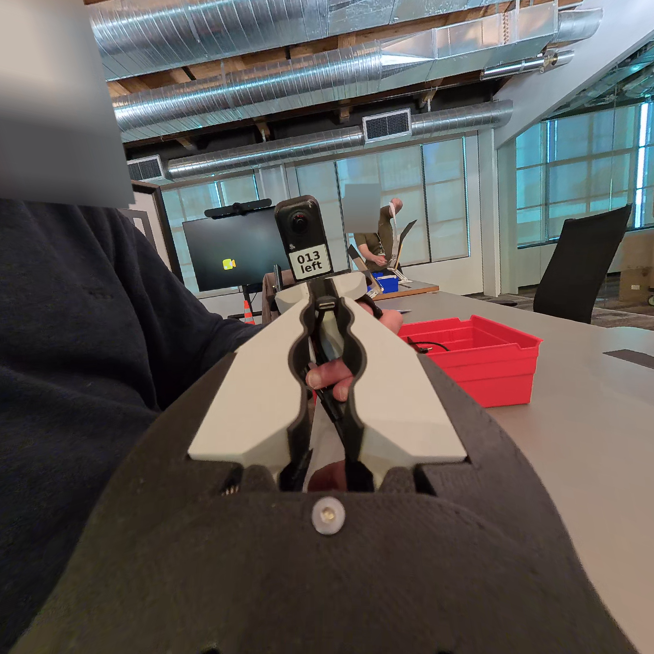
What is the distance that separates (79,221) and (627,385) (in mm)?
756

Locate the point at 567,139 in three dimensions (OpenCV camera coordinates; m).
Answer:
(3.928, -3.051, 4.472)

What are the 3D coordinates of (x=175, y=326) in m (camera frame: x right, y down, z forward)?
(-0.222, 0.000, 0.401)

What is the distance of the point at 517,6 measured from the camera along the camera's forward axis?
2.601 m

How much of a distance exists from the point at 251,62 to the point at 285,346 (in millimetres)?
4070

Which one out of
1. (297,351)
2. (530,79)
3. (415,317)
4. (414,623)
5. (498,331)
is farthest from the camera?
(530,79)

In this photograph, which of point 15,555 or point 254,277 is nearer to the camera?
point 15,555

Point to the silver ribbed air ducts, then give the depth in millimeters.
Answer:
[247,84], 2747 millimeters

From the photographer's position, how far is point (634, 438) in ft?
1.037

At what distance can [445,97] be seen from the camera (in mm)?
4149

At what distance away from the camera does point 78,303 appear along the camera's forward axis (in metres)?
0.257

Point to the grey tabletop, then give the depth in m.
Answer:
[584,460], 0.296 m

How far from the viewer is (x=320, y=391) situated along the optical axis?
0.243 metres

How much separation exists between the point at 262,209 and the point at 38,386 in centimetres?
385.3

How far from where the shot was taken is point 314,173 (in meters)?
4.842

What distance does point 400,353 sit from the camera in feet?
0.312

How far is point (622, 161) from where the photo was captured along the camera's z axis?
4.479 m

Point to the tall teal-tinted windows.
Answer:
[580, 177]

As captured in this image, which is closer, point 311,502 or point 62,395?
point 311,502

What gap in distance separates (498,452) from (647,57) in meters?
5.742
